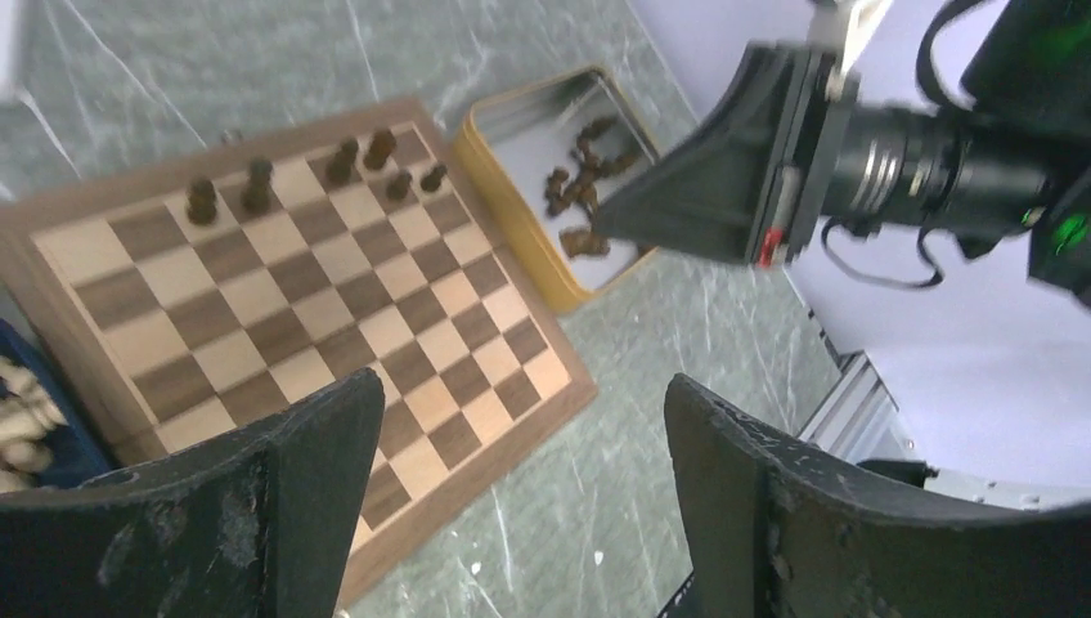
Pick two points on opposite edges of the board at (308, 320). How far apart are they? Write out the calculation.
Real size ≈ 28.6 cm
Endpoints: (112, 446), (484, 208)
Apparent size = √((484 - 112)² + (446 - 208)²) = 442 px
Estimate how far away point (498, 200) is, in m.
0.450
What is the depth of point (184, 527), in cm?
6.9
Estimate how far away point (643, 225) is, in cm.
28.6
